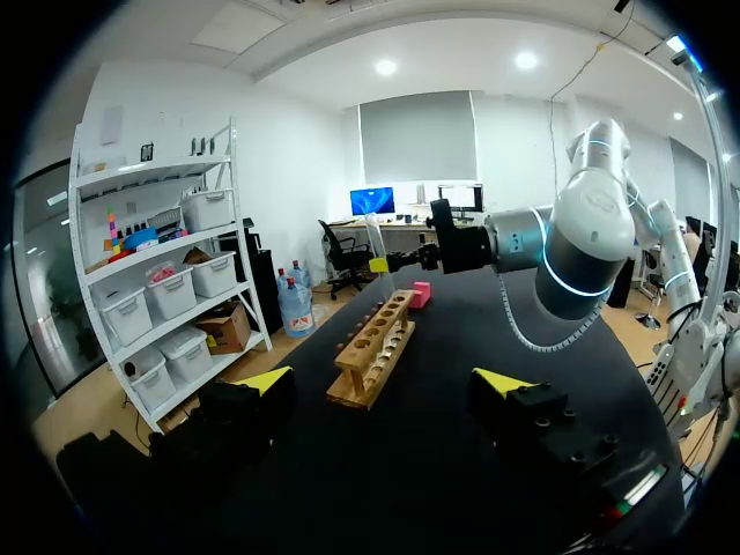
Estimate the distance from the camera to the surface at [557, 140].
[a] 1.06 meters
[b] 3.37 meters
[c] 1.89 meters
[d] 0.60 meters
c
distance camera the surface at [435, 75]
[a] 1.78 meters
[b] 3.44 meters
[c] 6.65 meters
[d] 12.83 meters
a
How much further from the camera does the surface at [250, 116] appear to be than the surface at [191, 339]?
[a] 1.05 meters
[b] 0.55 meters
b
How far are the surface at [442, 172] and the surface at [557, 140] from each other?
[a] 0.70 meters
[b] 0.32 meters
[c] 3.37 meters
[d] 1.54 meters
d
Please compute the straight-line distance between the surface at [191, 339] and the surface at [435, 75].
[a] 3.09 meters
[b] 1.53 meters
a
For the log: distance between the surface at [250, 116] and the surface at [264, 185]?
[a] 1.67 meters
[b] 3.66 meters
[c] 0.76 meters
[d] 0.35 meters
c
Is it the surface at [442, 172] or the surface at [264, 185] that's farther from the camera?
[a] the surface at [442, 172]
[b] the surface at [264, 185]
a
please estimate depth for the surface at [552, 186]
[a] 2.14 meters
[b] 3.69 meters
a
